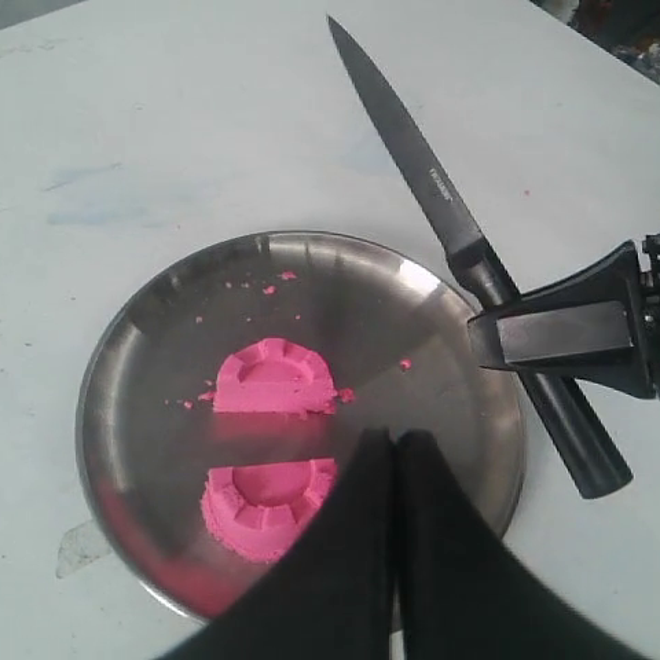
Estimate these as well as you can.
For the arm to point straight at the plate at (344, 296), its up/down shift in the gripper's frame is 9.2 cm down.
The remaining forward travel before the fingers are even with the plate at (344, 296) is 34.2 cm.
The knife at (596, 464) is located 16.6 cm from the end effector's fingertips.
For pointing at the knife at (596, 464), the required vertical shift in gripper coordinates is down.
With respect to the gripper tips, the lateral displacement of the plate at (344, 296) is 3.2 cm to the left.
